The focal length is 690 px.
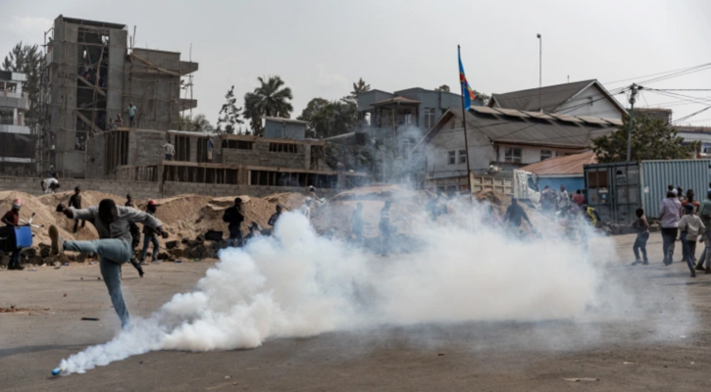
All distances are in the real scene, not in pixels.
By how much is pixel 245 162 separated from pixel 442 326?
36.4 metres

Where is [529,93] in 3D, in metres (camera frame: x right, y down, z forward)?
(15.79, -9.32, 63.12)

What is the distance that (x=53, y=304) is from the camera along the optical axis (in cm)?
1224

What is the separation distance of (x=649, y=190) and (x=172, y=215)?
68.2 feet

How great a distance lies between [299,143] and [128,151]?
1096 cm

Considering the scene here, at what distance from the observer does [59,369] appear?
22.7 ft

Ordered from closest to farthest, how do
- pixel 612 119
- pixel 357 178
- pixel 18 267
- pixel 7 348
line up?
pixel 7 348
pixel 18 267
pixel 357 178
pixel 612 119

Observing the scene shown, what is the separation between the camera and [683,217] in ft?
50.9

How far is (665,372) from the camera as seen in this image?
6.45 m

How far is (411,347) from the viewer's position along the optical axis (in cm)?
807

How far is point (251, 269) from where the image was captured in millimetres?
9039

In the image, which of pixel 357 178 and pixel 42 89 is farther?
pixel 42 89

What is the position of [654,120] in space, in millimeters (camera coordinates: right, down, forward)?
(17952, -4561, 41656)

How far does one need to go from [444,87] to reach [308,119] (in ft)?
49.5

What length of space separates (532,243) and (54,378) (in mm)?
8161

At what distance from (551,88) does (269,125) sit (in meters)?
26.1

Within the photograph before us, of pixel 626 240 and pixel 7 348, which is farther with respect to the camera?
pixel 626 240

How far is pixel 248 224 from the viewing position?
94.7 feet

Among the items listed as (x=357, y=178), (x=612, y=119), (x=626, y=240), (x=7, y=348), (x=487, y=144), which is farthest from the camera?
(x=612, y=119)

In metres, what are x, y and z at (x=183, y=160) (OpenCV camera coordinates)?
(-11.26, -2.35, 45.53)

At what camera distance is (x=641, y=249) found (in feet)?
58.0

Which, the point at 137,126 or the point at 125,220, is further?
the point at 137,126

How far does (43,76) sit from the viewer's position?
60469mm
